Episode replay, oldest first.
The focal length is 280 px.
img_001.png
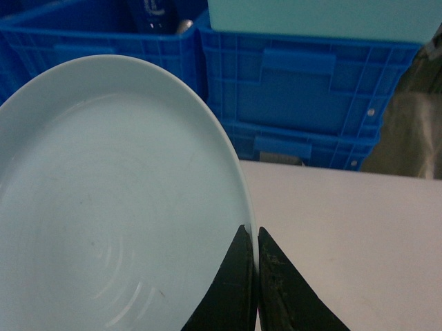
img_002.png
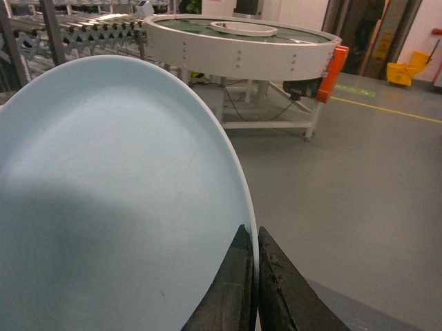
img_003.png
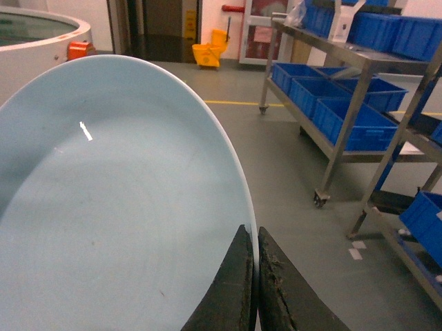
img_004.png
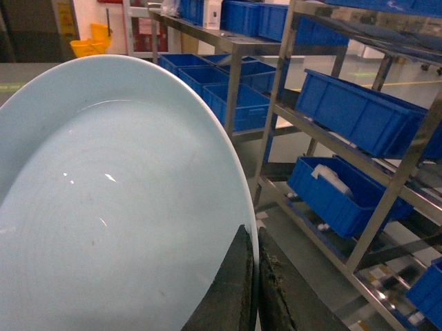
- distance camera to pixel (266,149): 144.5cm
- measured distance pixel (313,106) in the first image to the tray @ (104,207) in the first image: 40.5cm
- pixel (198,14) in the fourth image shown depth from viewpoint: 197.1cm
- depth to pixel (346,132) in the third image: 145.9cm
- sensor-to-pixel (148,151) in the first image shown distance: 12.8cm
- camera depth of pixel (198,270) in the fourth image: 10.0cm
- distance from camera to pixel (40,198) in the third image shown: 14.8cm
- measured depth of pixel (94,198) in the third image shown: 13.8cm
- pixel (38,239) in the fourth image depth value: 14.0cm
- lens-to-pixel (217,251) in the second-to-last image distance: 10.0cm
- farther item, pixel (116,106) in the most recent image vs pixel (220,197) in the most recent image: pixel (116,106) in the most recent image
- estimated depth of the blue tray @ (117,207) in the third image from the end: 13.4cm
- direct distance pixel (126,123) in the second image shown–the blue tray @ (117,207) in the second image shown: 4.2cm
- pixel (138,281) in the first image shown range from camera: 11.9cm
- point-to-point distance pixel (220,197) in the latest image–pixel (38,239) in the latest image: 10.4cm
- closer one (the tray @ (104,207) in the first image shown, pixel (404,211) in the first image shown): the tray @ (104,207) in the first image shown
